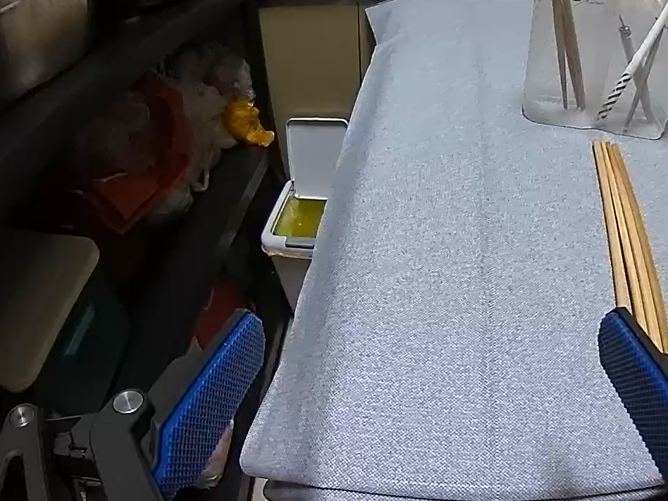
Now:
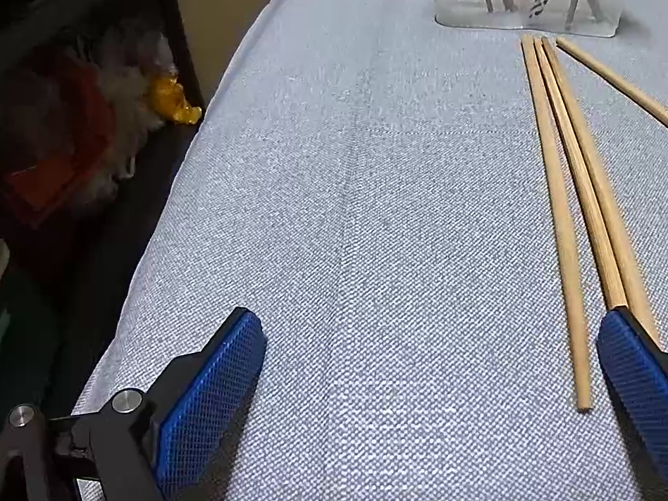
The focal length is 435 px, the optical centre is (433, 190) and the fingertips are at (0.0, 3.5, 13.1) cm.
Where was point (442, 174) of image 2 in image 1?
[540, 257]
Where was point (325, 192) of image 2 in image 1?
[468, 262]
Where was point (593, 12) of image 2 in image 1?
[646, 117]
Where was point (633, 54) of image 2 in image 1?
out of view
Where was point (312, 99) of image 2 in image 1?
[442, 185]
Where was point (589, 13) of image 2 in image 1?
[643, 118]
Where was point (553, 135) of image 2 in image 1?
[616, 233]
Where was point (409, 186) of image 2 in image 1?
[521, 264]
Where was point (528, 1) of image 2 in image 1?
[597, 103]
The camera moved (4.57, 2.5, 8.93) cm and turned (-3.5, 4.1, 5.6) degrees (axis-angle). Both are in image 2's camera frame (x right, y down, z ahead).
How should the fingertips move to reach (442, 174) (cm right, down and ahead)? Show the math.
In image 1: (540, 257)
Lens distortion: too large to triangulate
Depth by eye ≈ 16.9 cm
Right of the camera = (x - centre x) × depth / focal length = (442 - 433) × 16.9 / 435 = 0.3 cm
Down from the camera = (y - centre y) × depth / focal length = (174 - 190) × 16.9 / 435 = -0.6 cm
Offset = (right, down, depth) - fingertips = (0.3, -0.6, 16.9) - (0.0, 3.5, 13.1) = (0.3, -4.1, 3.8) cm
Between the fingers? no
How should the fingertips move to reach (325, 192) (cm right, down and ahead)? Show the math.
In image 1: (468, 262)
Lens distortion: small
With the camera's turn undone = (468, 262) rotated by (3.5, -4.1, -5.6) degrees = (442, 233)
Disparity in x = 442 - 325 = 117 px
Pixels from centre = 442 - 433 = 9 px
Depth = (focal length × move right - pixels from centre × move ahead) / disparity = (435 × 4.57 - 9 × 8.93) / 117 = (1987.95 - 80.37) / 117 = 1907.58 / 117 = 16.3 cm
Right of the camera = (x - centre x) × depth / focal length = (325 - 433) × 16.3 / 435 = -4.0 cm
Down from the camera = (y - centre y) × depth / focal length = (192 - 190) × 16.3 / 435 = 0.1 cm
Offset = (right, down, depth) - fingertips = (-4.0, 0.1, 16.3) - (0.0, 3.5, 13.1) = (-4.0, -3.4, 3.2) cm
Between the fingers? no
